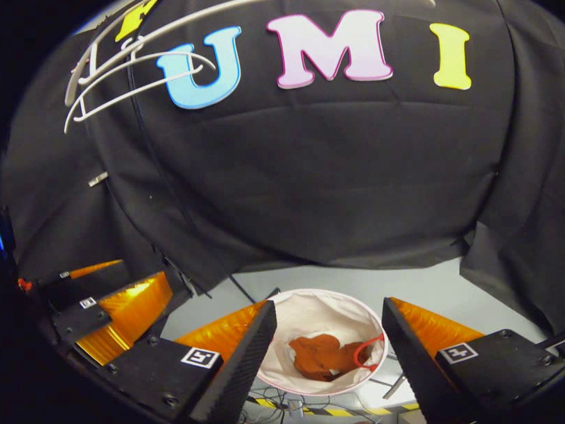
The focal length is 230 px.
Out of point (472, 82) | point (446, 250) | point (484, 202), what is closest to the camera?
point (472, 82)

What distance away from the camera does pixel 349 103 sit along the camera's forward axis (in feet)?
1.838

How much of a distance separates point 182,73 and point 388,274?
4.658ft

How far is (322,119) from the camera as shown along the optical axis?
60.5 cm

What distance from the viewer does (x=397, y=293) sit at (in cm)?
100.8

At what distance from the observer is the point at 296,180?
2.525 ft

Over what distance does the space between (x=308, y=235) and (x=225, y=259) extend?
0.527 metres

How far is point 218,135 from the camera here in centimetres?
68.5

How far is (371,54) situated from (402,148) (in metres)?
0.372

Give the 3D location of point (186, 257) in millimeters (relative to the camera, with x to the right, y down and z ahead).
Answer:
(-553, 287, 1161)

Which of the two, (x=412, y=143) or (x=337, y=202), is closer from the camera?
(x=412, y=143)

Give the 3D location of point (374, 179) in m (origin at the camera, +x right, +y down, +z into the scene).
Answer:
(0.323, -0.131, 0.728)

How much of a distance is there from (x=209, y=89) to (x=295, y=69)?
0.277 metres

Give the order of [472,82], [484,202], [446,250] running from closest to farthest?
1. [472,82]
2. [484,202]
3. [446,250]

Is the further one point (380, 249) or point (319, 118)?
point (380, 249)

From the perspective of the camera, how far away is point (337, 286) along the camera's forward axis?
1.142 m

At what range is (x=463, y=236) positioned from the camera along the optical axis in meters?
0.927

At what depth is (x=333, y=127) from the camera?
619 mm

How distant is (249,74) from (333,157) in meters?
0.409

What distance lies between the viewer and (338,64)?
48.0 cm

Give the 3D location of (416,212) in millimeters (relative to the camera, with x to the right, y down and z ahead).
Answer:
(564, 7, 815)

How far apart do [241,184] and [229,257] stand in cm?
56.3

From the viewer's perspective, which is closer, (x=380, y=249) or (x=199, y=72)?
(x=199, y=72)
